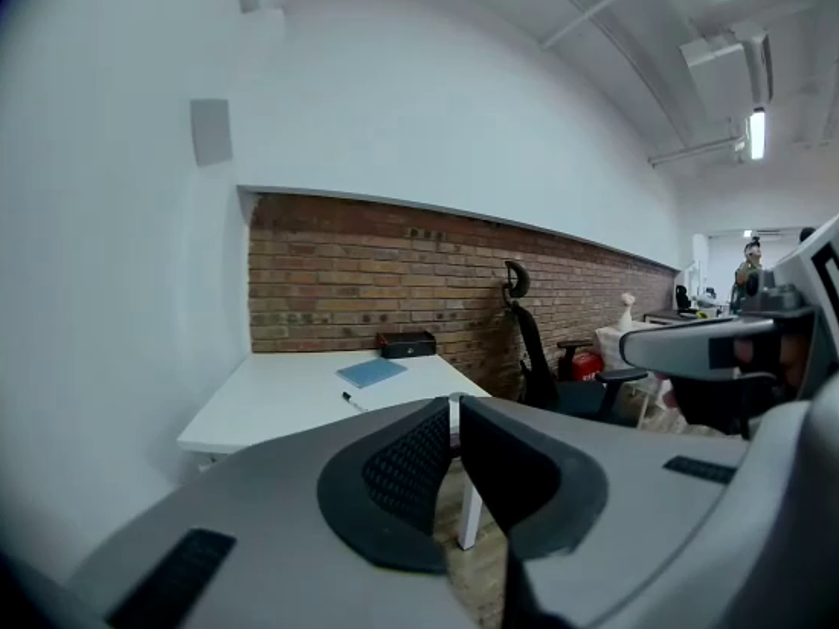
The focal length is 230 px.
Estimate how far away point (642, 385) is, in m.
1.237
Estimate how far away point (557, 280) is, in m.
1.593
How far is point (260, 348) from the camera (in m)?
0.796
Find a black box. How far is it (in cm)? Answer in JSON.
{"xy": [394, 345], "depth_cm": 92.5}
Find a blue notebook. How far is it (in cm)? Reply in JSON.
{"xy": [371, 373], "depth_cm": 75.6}
